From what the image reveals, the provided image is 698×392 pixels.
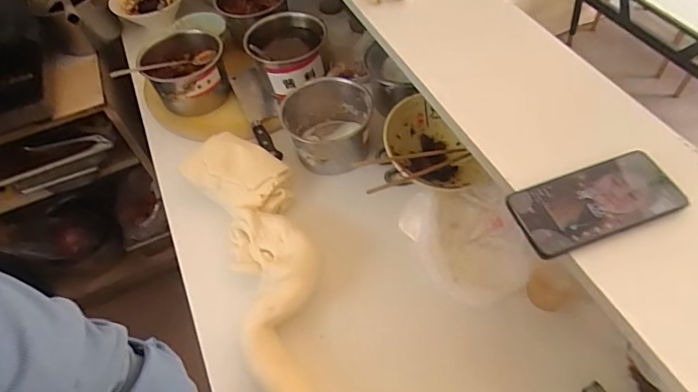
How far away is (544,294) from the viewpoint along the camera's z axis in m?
0.591

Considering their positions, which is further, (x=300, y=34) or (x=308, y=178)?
(x=300, y=34)

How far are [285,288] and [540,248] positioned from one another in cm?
34.0

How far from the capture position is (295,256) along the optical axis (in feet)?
2.131

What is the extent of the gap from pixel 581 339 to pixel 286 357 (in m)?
0.401

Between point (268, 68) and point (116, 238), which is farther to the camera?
point (116, 238)

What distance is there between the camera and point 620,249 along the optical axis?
435 mm

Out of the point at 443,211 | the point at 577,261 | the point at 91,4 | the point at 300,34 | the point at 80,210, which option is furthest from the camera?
the point at 80,210

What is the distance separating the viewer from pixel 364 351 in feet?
2.196

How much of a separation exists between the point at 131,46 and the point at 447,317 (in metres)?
0.971

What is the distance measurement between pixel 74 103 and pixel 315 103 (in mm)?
568

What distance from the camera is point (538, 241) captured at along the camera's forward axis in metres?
0.424

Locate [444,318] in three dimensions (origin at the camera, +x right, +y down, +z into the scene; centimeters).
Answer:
(13.8, 17.5, 65.5)

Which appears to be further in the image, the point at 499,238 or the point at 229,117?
the point at 229,117

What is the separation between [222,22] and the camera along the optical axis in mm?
935

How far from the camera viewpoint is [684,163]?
18.48 inches

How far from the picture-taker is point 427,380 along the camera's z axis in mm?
658

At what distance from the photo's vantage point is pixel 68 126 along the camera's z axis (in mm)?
1002

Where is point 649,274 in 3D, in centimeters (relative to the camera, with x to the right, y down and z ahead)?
(29.6, 7.7, 43.8)

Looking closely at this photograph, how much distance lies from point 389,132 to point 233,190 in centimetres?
28.0

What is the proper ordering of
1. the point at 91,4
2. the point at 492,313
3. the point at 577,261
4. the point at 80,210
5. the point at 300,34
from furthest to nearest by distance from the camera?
the point at 80,210
the point at 91,4
the point at 300,34
the point at 492,313
the point at 577,261

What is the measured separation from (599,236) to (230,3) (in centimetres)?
79.7

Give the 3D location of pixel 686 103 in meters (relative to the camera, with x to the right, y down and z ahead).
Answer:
(1.239, -0.341, 1.609)
